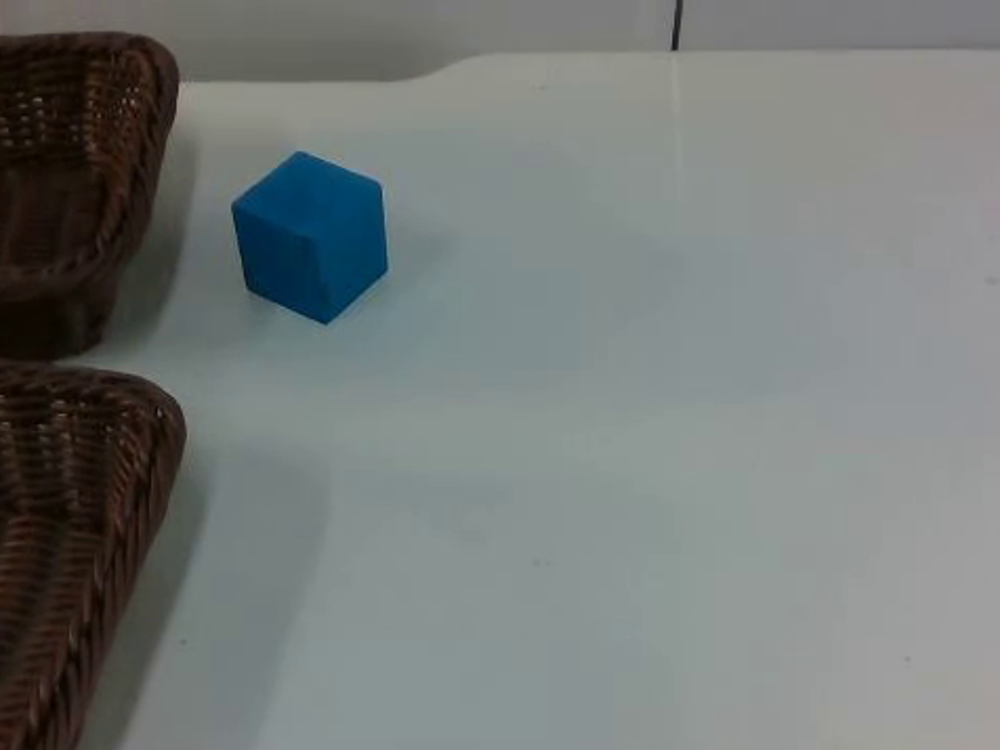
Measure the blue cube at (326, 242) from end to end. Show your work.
Physical size ≈ 7.5 cm
Endpoints: (234, 206), (385, 266)
Size in pixels = √((385 - 234)² + (266 - 206)²) = 162 px
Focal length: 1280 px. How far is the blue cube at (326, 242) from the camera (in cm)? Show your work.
Depth = focal length × physical size / size in pixels = 1280 × 7.5 / 162 = 59.3 cm
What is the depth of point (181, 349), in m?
0.58
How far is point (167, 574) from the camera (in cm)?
49.6
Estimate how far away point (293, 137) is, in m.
0.69
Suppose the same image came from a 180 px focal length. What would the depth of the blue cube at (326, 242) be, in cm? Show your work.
Depth = focal length × physical size / size in pixels = 180 × 7.5 / 162 = 8.3 cm
